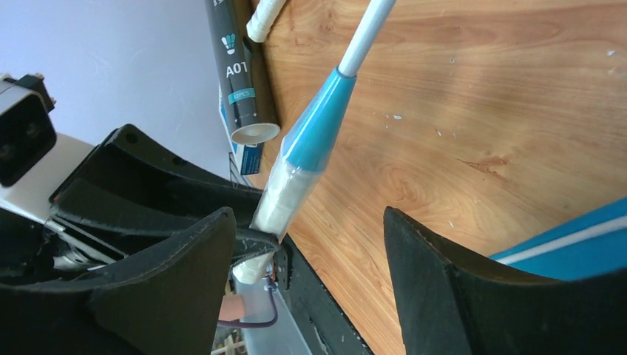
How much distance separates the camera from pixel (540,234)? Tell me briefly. 12.8 cm.
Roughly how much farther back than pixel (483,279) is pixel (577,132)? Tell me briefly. About 5.9 cm further away.
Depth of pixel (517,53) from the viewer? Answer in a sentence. I'd estimate 13.8 cm.
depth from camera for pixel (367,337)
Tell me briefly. About 29.1 cm from the camera.
